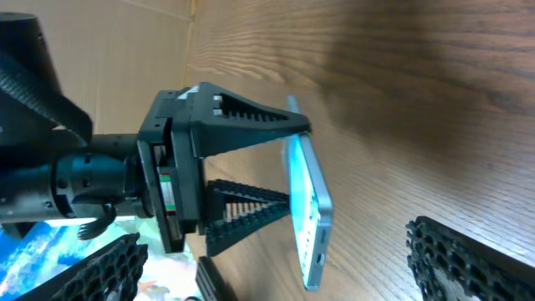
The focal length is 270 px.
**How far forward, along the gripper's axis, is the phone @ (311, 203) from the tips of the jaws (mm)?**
40 mm

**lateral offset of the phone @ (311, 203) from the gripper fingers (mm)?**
23 mm right

